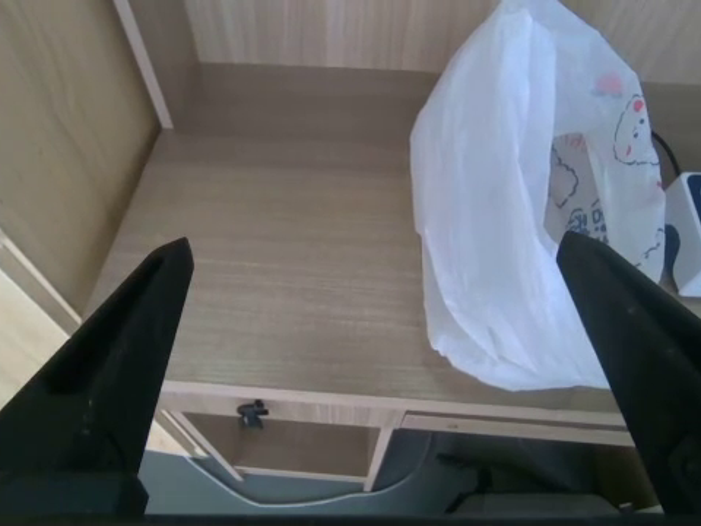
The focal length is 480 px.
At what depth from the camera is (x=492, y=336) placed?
374 millimetres

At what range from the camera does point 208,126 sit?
0.61 metres

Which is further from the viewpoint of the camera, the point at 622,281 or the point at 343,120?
the point at 343,120

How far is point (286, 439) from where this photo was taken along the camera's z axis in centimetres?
95.7

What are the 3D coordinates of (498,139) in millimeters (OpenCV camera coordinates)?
(105, -88, 357)

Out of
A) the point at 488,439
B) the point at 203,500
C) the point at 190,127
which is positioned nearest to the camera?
the point at 190,127

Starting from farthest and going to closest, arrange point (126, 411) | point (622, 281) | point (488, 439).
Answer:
point (488, 439)
point (622, 281)
point (126, 411)

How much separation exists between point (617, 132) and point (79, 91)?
52.5 centimetres

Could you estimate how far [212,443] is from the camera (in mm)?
766

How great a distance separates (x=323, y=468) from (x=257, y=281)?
23.38 inches

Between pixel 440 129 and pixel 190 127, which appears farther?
pixel 190 127

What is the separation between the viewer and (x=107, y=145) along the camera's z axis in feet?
1.70

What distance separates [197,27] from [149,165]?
215mm

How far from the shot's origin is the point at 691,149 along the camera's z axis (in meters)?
0.62

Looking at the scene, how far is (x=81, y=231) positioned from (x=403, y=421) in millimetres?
395

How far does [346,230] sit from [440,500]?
0.75 metres

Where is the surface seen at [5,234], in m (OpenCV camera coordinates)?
(-0.290, -0.024, 0.394)

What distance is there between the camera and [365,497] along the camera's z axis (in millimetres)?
1017

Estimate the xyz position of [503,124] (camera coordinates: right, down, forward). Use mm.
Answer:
(107, -97, 354)

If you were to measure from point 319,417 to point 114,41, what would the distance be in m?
0.45

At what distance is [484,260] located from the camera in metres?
0.37

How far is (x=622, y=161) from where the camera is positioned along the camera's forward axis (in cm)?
47.8

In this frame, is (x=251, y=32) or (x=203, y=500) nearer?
(x=251, y=32)
